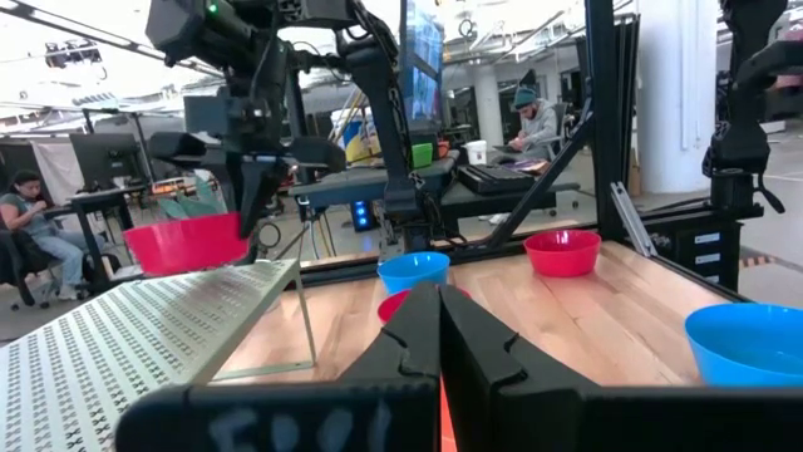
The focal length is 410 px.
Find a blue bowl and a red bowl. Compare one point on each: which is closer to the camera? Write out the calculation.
Blue bowl: at (745, 337), depth ~ 42.2 cm
Red bowl: at (196, 244), depth ~ 37.9 cm
Comparison: 37.9 < 42.2
Closer to the camera: red bowl
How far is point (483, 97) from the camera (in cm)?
437.1
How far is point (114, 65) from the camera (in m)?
4.364
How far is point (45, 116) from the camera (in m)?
4.401
